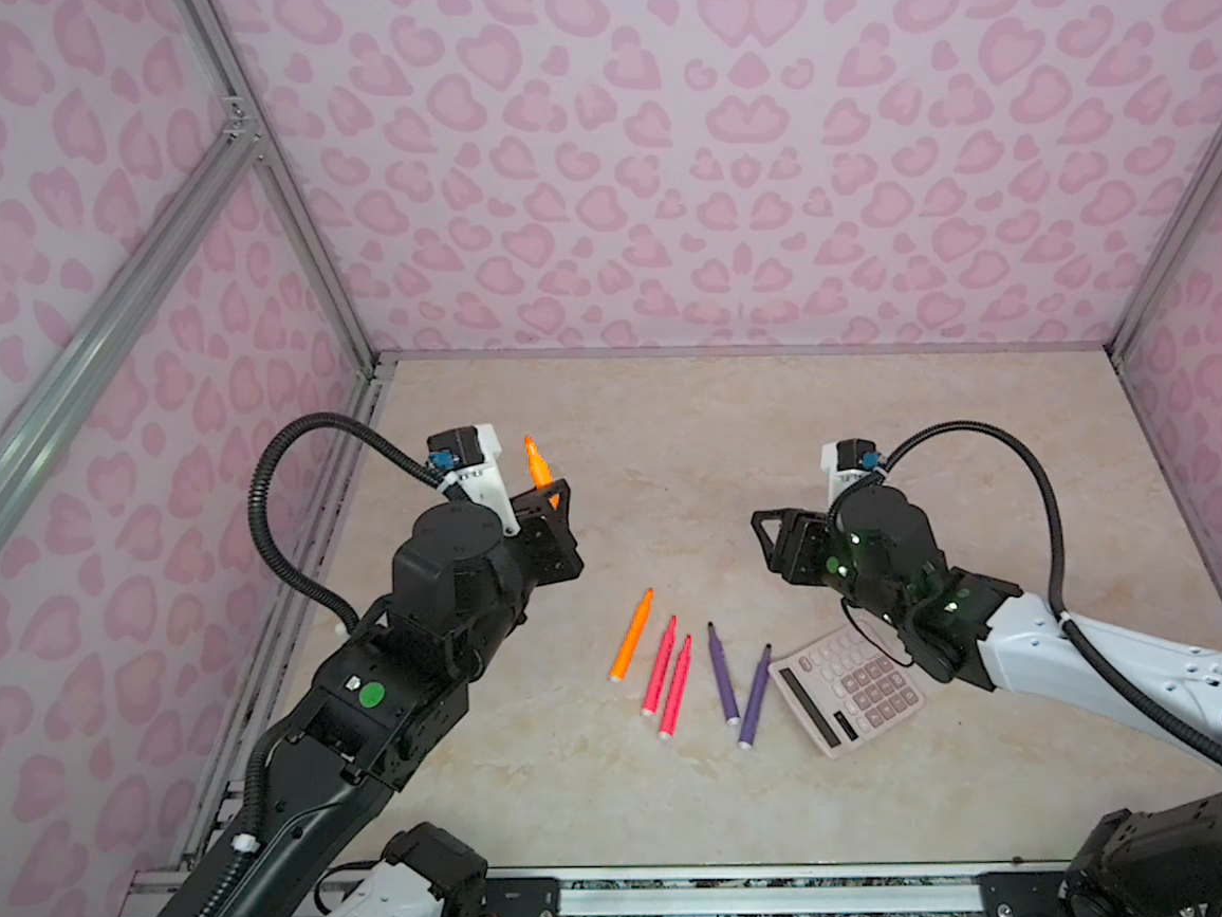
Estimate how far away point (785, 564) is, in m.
0.749
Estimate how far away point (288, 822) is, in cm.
44.4
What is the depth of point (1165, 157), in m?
1.020
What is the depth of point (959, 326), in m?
1.238
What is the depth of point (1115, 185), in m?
1.052
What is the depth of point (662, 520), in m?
1.044
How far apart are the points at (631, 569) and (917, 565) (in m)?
0.449
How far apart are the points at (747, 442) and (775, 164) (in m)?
0.378
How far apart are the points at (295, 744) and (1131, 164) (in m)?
1.105
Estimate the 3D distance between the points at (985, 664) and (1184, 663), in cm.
13.9
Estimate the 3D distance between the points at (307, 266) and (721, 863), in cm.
91.9
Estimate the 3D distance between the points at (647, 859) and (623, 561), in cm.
34.2
